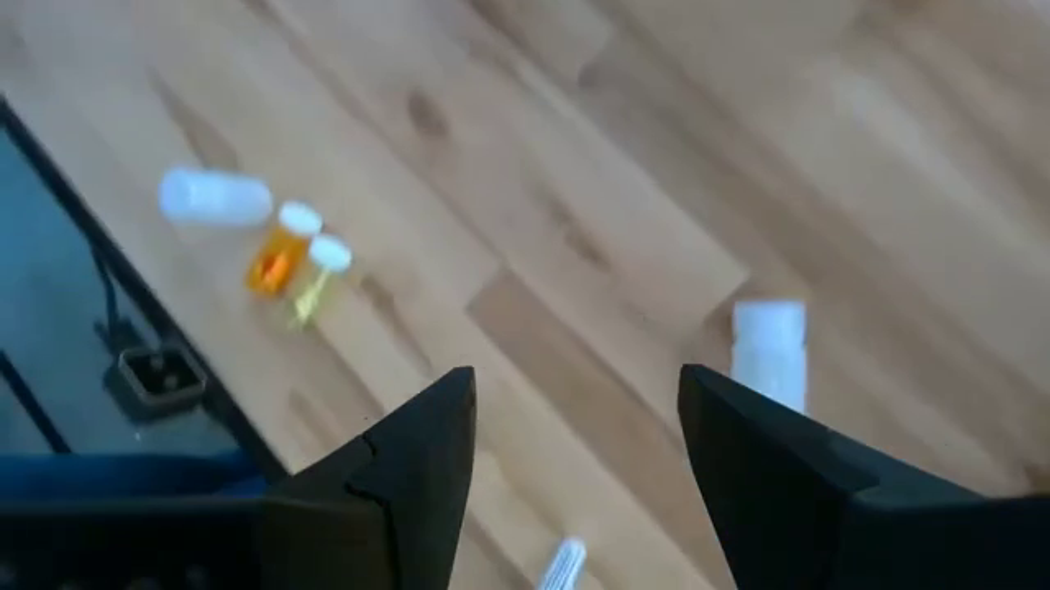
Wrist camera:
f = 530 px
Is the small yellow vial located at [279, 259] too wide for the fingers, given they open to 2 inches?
no

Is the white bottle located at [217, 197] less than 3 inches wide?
yes

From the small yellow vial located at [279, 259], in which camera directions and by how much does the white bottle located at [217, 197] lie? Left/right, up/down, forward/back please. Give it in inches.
left: 0.9; up: 1.4; back: 1.3

